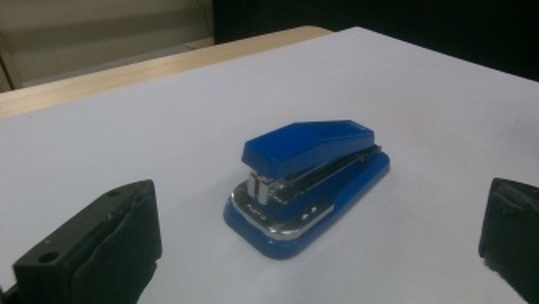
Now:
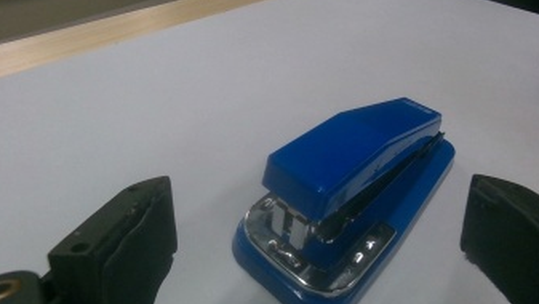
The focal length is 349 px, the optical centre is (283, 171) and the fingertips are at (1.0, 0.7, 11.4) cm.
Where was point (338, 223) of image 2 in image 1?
[291, 192]
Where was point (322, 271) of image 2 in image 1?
[279, 222]
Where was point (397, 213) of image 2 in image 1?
[338, 195]
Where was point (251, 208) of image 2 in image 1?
[235, 189]
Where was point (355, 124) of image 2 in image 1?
[304, 129]
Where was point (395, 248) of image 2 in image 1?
[335, 218]
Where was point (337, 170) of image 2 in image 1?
[285, 151]
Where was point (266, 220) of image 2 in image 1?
[245, 191]
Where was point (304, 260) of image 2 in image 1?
[267, 214]
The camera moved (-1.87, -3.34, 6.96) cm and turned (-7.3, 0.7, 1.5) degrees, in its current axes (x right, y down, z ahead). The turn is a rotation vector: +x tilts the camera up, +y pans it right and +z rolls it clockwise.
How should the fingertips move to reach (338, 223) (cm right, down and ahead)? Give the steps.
Match in image 1: (291, 192)
Lens distortion: small
Corrected for the turn = (291, 192) rotated by (7.3, -0.7, -1.5) degrees = (287, 147)
Disparity in y = 147 - 223 = -76 px
Pixels from centre = 147 - 171 = -24 px
Depth = (focal length * move down - pixels from centre * move ahead) / disparity = (349 * (-3.34) - (-24) * 6.96) / (-76) = (-1165.66 - (-167.04)) / (-76) = -998.62 / (-76) = 13.1 cm
Right of the camera = (x - centre x) * depth / focal length = (338 - 283) * 13.1 / 349 = 2.1 cm
Down from the camera = (y - centre y) * depth / focal length = (223 - 171) * 13.1 / 349 = 2.0 cm
Offset = (right, down, depth) - fingertips = (2.1, 2.0, 13.1) - (1.0, 0.7, 11.4) = (1.1, 1.3, 1.7) cm
Between the fingers? maybe
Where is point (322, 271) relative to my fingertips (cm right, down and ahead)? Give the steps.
Match in image 1: (279, 222)
Lens distortion: small
Corrected for the turn = (279, 222) rotated by (7.3, -0.7, -1.5) degrees = (276, 177)
Disparity in y = 177 - 271 = -94 px
Pixels from centre = 177 - 171 = 6 px
Depth = (focal length * move down - pixels from centre * move ahead) / disparity = (349 * (-3.34) - 6 * 6.96) / (-94) = (-1165.66 - 41.76) / (-94) = -1207.42 / (-94) = 12.8 cm
Right of the camera = (x - centre x) * depth / focal length = (322 - 283) * 12.8 / 349 = 1.4 cm
Down from the camera = (y - centre y) * depth / focal length = (271 - 171) * 12.8 / 349 = 3.7 cm
Offset = (right, down, depth) - fingertips = (1.4, 3.7, 12.8) - (1.0, 0.7, 11.4) = (0.4, 3.0, 1.4) cm
Between the fingers? no
